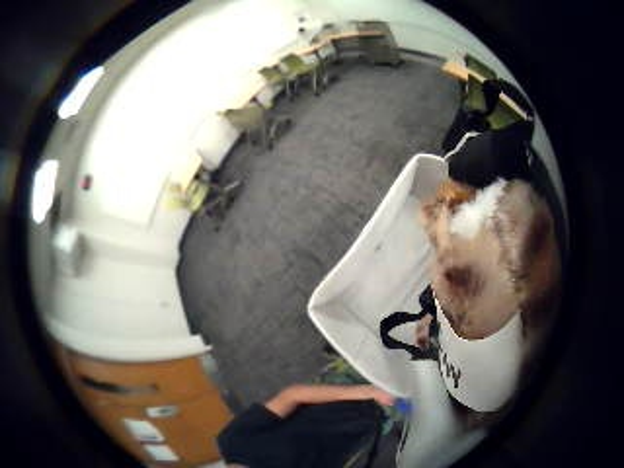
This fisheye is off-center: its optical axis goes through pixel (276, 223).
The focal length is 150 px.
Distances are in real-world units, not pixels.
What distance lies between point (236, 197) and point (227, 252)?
0.779m

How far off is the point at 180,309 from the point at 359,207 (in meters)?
3.310

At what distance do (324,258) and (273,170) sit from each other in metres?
1.210

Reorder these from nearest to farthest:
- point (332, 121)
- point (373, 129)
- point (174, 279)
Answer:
point (373, 129)
point (332, 121)
point (174, 279)

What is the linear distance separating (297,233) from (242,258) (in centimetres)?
74.9

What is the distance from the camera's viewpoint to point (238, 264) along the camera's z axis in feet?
5.681

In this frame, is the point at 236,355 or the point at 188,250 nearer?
the point at 236,355

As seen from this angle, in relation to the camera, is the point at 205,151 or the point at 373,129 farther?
the point at 205,151

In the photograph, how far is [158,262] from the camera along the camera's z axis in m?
2.740

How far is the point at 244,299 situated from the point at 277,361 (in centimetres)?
74.6

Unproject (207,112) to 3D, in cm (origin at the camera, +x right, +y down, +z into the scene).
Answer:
(-113.6, -183.2, 195.7)

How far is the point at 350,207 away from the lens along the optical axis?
45.43 inches

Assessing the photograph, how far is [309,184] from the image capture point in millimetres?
1453

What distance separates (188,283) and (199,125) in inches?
108.03

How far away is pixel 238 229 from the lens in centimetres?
189.5

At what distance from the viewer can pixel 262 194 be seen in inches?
71.21

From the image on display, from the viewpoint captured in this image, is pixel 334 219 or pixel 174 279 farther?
pixel 174 279

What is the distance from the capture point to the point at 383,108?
1.145 m

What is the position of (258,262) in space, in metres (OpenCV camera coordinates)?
(-0.201, 0.407, 1.572)

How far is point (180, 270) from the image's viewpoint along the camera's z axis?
270.9cm

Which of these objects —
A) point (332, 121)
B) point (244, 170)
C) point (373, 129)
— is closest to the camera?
point (373, 129)

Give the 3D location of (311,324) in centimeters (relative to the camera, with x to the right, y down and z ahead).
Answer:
(27.5, 82.5, 107.5)

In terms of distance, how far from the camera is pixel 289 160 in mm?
1702
